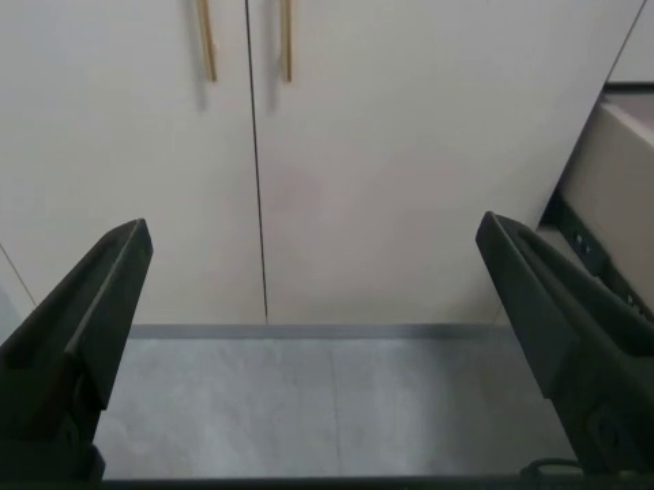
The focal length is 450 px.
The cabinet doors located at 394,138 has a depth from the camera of 55.1 cm.
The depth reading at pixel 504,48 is 49.1 cm.
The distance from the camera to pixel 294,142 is 54.4 cm.
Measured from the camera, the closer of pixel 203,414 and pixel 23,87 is pixel 23,87.
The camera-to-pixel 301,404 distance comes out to 76.8 cm.
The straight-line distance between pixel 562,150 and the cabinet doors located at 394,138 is 21.8 cm.
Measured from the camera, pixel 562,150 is 58.1 cm away.
